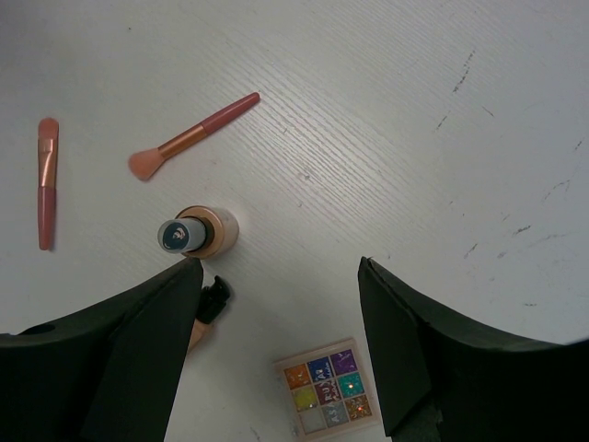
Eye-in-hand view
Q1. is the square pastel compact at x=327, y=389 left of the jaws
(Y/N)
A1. N

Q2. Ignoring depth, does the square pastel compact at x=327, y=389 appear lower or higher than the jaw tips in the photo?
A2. lower

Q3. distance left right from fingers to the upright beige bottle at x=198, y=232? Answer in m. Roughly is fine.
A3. 0.05m left

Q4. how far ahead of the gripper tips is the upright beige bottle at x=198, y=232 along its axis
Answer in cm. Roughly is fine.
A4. 5cm

